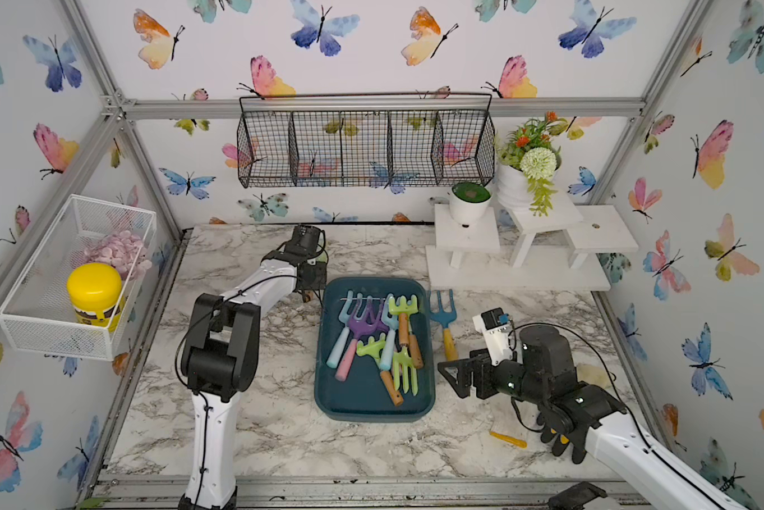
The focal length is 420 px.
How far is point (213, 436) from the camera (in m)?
0.613
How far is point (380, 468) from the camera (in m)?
0.832
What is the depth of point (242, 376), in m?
0.578
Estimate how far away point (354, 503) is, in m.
0.811
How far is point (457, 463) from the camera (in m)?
0.839
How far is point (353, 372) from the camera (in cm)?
95.1
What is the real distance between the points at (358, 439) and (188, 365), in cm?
42.1
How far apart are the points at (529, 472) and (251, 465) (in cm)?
54.7
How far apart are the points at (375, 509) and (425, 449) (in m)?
0.147
